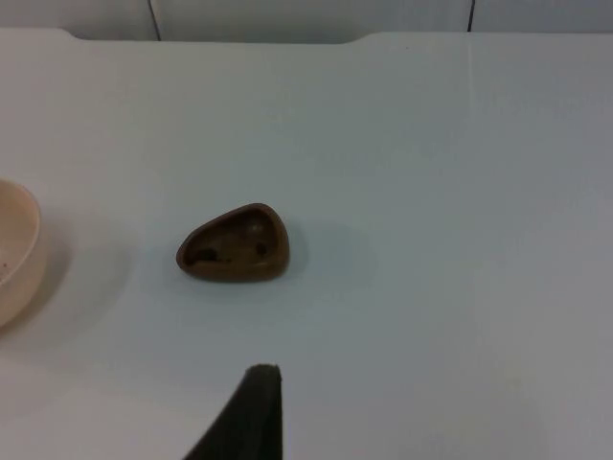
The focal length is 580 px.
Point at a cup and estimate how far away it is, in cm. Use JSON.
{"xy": [235, 244], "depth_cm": 50.8}
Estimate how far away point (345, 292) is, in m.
0.475
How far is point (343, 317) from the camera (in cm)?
45.9
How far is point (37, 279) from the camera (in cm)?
45.7
